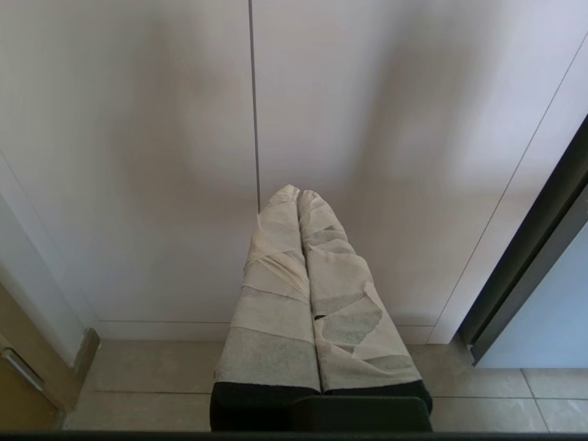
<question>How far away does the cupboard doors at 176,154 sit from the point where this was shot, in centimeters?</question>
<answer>66.6 cm</answer>
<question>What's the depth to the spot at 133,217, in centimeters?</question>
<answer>75.8 cm</answer>
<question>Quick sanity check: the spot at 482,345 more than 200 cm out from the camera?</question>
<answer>No</answer>
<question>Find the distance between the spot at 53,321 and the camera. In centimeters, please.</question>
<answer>86.9 cm</answer>
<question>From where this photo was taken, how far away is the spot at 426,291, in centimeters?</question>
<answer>98.0 cm</answer>
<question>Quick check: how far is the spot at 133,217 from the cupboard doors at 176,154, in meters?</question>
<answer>0.182 m</answer>
